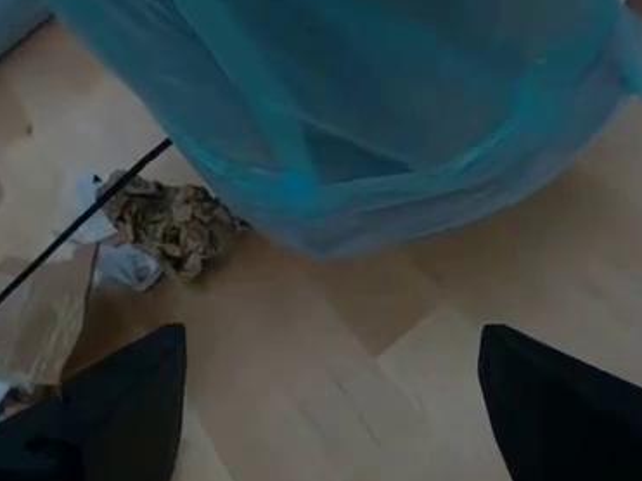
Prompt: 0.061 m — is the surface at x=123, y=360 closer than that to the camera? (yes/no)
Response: No

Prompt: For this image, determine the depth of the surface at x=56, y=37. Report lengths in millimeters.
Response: 447 mm

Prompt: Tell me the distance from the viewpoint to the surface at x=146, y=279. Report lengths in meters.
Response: 0.31 m

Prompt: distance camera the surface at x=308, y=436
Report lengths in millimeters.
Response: 252 mm

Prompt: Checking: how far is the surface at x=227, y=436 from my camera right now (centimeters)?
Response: 26 cm

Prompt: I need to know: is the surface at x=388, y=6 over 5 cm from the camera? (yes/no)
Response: Yes

